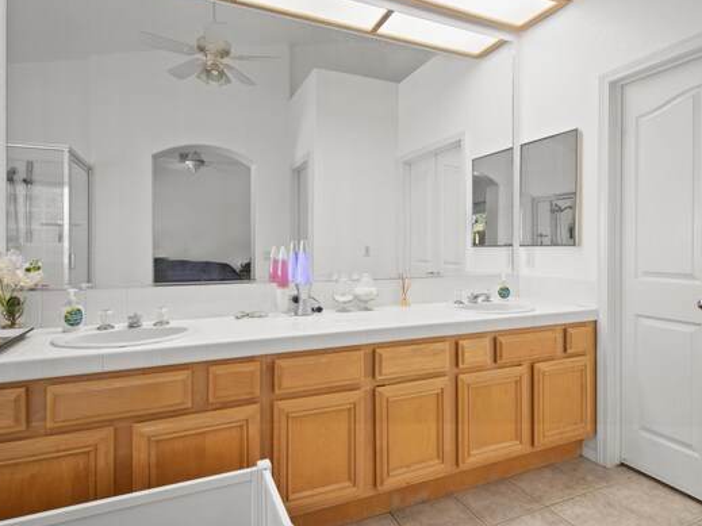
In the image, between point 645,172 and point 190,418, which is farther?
point 645,172

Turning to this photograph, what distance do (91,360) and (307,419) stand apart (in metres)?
0.79

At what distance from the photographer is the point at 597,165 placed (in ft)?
7.71

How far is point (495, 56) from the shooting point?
280 cm

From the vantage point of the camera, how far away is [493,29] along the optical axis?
106 inches

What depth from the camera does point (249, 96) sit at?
7.02 feet

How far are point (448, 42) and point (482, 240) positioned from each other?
1.25 meters

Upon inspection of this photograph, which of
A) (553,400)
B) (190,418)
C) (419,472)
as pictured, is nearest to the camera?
(190,418)

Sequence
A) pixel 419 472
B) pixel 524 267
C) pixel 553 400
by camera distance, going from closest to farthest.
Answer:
pixel 419 472, pixel 553 400, pixel 524 267

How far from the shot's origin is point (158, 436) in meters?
1.48

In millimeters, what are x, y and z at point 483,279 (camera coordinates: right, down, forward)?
(845, 102, 2777)

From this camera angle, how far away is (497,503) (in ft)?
6.72

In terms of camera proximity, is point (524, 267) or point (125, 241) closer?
point (125, 241)

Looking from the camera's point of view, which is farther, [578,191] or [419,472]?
[578,191]

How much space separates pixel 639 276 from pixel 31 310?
2.85 meters

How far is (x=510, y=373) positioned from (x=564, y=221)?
3.29 feet

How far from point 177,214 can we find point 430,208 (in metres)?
1.46

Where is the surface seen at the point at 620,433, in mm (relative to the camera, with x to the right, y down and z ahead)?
(1449, 917, 2370)

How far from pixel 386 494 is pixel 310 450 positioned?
519 mm

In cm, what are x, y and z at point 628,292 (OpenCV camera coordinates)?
(147, 16, 231)

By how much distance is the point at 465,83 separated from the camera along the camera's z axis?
9.04 feet

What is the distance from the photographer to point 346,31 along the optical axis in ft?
7.92

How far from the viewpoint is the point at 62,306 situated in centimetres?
179
